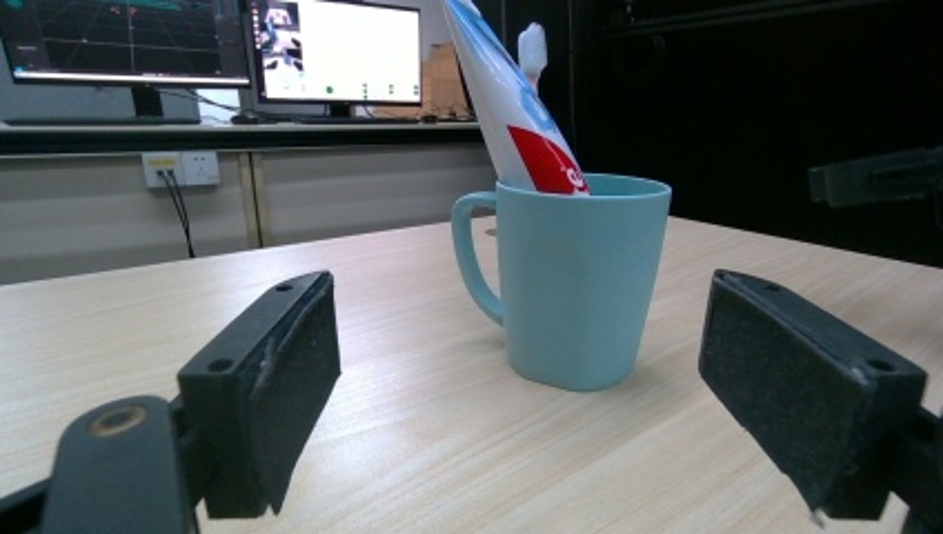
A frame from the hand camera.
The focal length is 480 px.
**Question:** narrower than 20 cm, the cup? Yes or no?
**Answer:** yes

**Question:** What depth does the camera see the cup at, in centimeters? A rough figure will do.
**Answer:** 22

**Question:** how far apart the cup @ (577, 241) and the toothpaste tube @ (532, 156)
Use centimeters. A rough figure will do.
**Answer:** 5

